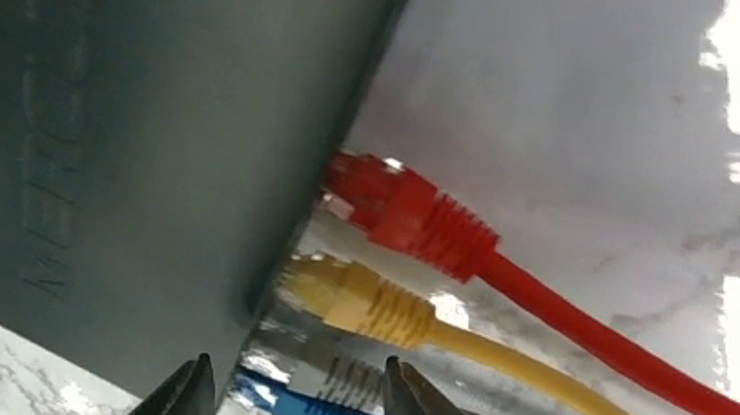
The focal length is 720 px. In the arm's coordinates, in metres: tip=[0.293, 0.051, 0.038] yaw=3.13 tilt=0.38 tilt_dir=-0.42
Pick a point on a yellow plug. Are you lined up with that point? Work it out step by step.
Yellow plug: pixel (350, 297)
Going straight down, the gripper lands at: (325, 317)
Error right in the image ≈ 0.007 m
Error up in the image ≈ 0.013 m
Image right, in the arm's axes = (cos(yaw), sin(yaw)) = (cos(3.13), sin(3.13)) = (-1.000, 0.012)
Image up, in the arm's axes = (-sin(yaw), cos(yaw)) = (-0.012, -1.000)
Move = error right * image right + error up * image up = 0.007 * (-1.000, 0.012) + 0.013 * (-0.012, -1.000) = (-0.007, -0.013) m
Goal = tip + move = (0.293, 0.051) + (-0.007, -0.013) = (0.286, 0.038) m
Distance to move = sqrt((-0.007)^2 + (-0.013)^2) = 0.015 m
Lined up (within 0.02 m)? 0.015 < 0.02, so yes
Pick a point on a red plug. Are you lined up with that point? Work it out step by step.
Red plug: pixel (400, 206)
Going straight down, the gripper lands at: (325, 317)
Error right in the image ≈ 0.016 m
Error up in the image ≈ 0.039 m
Image right, in the arm's axes = (cos(yaw), sin(yaw)) = (cos(3.13), sin(3.13)) = (-1.000, 0.012)
Image up, in the arm's axes = (-sin(yaw), cos(yaw)) = (-0.012, -1.000)
Move = error right * image right + error up * image up = 0.016 * (-1.000, 0.012) + 0.039 * (-0.012, -1.000) = (-0.016, -0.039) m
Goal = tip + move = (0.293, 0.051) + (-0.016, -0.039) = (0.277, 0.012) m
Distance to move = sqrt((-0.016)^2 + (-0.039)^2) = 0.042 m
Lined up (within 0.02 m)? 0.042 >= 0.02, so no
